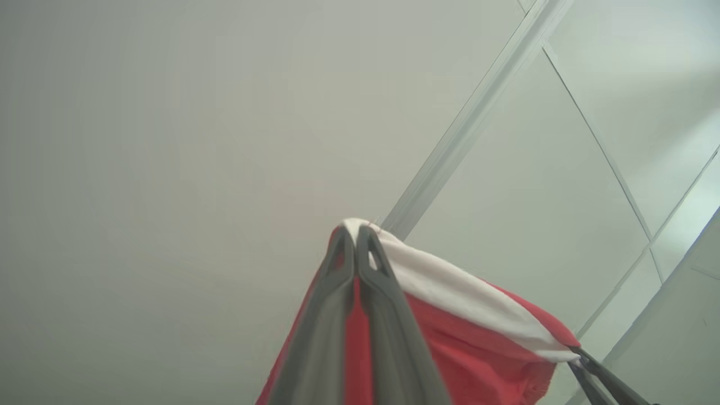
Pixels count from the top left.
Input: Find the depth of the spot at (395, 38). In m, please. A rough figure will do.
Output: 0.42
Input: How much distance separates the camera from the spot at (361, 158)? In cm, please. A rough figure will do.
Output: 46
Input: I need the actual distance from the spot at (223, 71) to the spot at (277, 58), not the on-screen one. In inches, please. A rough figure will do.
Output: 3
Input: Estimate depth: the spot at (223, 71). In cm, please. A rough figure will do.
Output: 36
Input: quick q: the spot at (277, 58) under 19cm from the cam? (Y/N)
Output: N
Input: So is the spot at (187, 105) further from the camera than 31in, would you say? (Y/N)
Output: N
